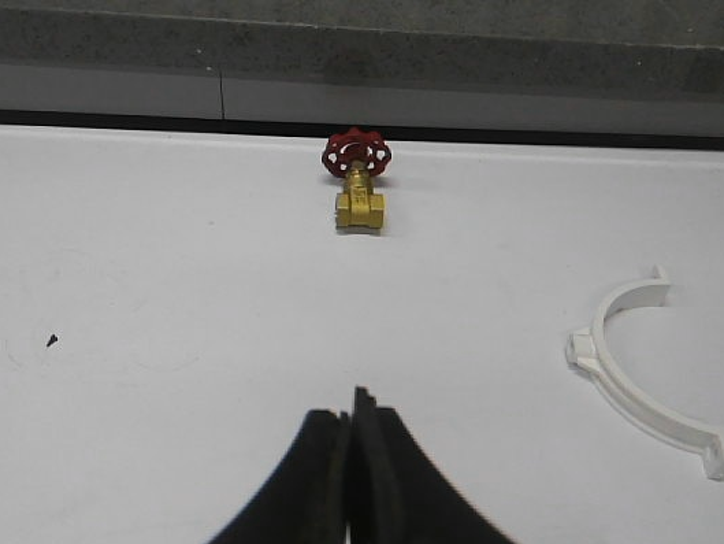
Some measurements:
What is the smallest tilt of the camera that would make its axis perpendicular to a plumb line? approx. 43°
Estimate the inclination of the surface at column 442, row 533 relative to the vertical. approx. 49°
